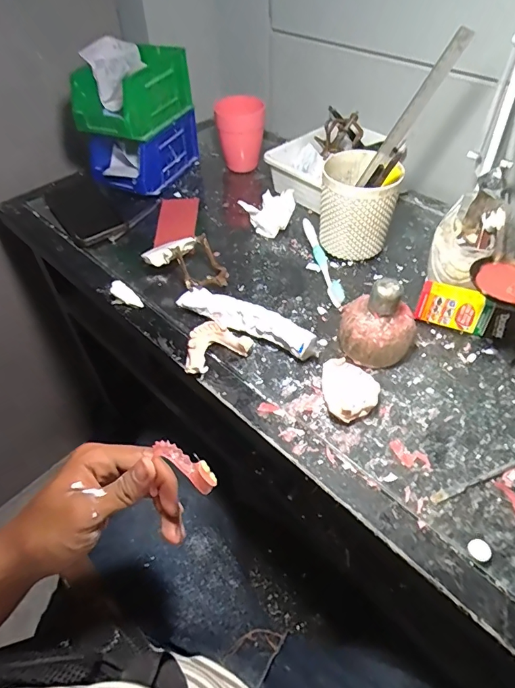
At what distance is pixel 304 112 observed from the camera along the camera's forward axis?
87.3 cm

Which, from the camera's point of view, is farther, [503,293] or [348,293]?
[348,293]

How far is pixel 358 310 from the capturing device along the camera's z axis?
45.9cm

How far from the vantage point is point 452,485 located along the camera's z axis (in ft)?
1.26

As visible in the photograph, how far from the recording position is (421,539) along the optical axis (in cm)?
36.1

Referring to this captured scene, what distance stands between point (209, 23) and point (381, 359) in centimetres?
71.6

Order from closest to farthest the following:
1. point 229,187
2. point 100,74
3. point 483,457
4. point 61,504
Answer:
point 61,504
point 483,457
point 100,74
point 229,187

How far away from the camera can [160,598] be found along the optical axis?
1.557 feet

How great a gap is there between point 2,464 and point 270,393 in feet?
2.94

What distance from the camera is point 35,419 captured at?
3.406 ft

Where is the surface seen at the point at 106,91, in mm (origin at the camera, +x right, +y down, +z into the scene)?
(-217, -361, 634)

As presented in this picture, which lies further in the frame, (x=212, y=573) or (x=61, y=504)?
(x=212, y=573)

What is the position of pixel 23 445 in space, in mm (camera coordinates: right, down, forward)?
(-555, 241, 1053)

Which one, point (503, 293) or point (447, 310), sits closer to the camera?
point (503, 293)

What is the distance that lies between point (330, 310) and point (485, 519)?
0.27 meters

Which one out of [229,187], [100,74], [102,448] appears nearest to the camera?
[102,448]

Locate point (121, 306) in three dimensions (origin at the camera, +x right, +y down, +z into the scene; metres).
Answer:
(-0.165, -0.045, 0.536)

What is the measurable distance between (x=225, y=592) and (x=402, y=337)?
1.130 feet

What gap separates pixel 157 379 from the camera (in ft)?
2.15

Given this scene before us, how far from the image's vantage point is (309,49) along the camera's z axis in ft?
2.65

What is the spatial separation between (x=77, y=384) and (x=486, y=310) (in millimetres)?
880

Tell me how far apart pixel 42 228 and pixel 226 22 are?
49.0cm

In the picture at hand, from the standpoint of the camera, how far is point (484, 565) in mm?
346
